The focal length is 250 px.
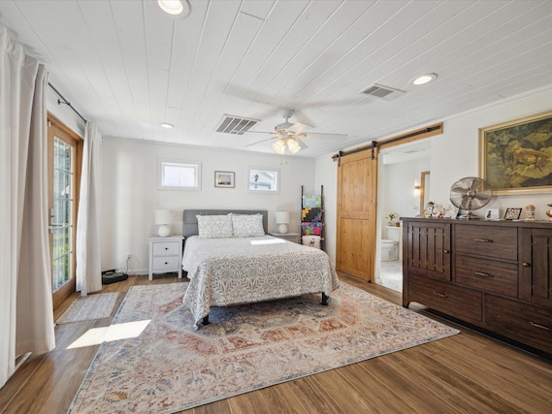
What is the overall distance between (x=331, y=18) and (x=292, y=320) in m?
2.69

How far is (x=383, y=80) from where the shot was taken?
2.38 metres

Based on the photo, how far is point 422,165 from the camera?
6248mm

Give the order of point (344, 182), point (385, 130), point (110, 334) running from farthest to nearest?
point (344, 182)
point (385, 130)
point (110, 334)

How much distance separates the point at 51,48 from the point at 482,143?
4247 millimetres

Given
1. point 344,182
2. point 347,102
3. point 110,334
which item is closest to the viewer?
point 110,334

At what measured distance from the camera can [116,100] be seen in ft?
9.15

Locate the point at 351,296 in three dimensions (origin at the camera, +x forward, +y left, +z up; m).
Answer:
(3.59, -1.05, -1.25)

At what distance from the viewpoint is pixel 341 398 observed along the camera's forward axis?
166cm

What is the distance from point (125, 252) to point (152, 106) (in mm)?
2764

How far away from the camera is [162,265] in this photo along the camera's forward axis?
13.8 feet

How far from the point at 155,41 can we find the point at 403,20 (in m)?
1.66

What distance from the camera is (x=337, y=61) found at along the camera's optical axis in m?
2.05

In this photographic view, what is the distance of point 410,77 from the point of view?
7.59 ft

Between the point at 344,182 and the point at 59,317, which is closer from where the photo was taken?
the point at 59,317

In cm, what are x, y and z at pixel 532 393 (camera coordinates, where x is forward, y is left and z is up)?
(179, -173, -126)

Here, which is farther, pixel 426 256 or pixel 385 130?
pixel 385 130

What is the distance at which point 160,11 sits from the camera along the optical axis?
4.88 feet

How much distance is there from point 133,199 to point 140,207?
180mm

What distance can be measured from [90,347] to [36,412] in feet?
2.33

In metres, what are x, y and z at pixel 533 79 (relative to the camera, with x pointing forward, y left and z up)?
(2.38, -2.30, 1.15)

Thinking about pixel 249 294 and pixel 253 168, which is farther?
pixel 253 168

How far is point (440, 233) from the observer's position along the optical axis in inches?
115
